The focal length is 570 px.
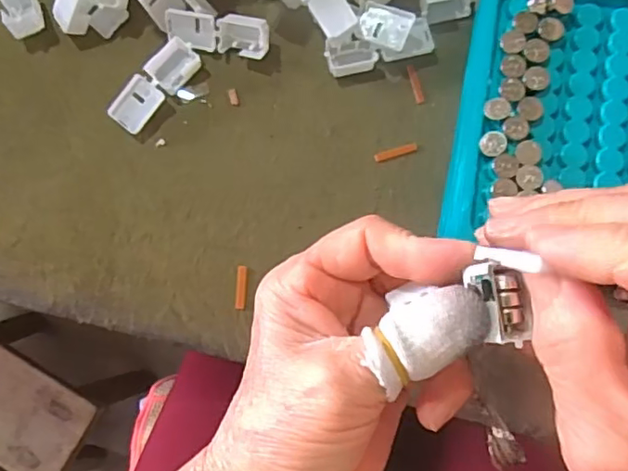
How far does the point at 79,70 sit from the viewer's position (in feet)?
1.02

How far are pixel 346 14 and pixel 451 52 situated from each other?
64 millimetres

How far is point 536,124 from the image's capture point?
10.57 inches

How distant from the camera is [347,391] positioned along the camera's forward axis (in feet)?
0.59

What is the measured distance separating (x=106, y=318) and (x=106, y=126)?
0.10 meters

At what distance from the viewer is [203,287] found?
294mm

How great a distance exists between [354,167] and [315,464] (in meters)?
0.16

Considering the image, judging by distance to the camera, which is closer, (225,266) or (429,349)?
(429,349)

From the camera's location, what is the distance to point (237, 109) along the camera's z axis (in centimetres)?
30.7

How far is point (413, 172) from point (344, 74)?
2.52 inches

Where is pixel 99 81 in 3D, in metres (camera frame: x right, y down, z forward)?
(-0.118, -0.085, 0.309)

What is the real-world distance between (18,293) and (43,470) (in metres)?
0.56

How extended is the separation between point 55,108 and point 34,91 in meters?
0.02

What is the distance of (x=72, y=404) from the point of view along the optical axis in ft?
2.46

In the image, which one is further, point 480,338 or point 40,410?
point 40,410

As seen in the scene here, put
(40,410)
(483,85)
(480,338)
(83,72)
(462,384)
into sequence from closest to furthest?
(480,338) < (462,384) < (483,85) < (83,72) < (40,410)

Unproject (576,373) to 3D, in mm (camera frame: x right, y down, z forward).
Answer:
(73, 38, 164)

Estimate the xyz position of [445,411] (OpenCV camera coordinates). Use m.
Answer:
(0.047, 0.063, 0.208)

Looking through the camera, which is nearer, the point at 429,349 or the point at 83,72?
the point at 429,349

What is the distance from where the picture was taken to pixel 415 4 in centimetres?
31.4

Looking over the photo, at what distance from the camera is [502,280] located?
0.19m

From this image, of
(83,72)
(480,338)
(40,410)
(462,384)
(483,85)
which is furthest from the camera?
(40,410)

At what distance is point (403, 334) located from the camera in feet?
0.61
